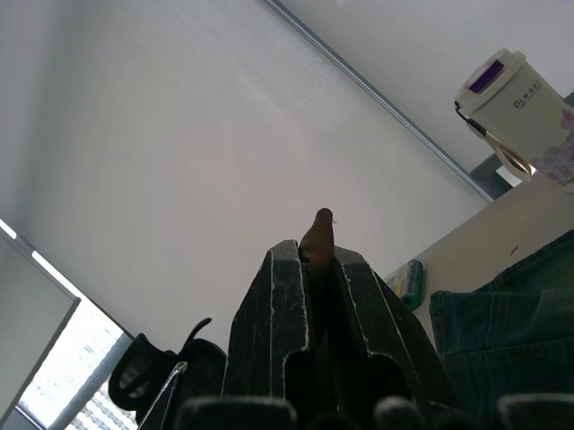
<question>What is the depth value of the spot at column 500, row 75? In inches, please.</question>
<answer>I'd estimate 15.5 inches.</answer>
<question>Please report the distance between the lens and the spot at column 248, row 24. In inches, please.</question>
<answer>Approximately 33.8 inches.</answer>
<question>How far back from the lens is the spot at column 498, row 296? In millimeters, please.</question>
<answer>It's roughly 306 millimeters from the lens.</answer>
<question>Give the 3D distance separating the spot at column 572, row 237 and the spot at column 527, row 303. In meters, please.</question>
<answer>Looks like 0.135 meters.</answer>
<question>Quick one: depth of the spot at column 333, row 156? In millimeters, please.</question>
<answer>Roughly 905 millimeters from the viewpoint.</answer>
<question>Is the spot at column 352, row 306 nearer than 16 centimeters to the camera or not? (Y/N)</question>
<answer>Y</answer>
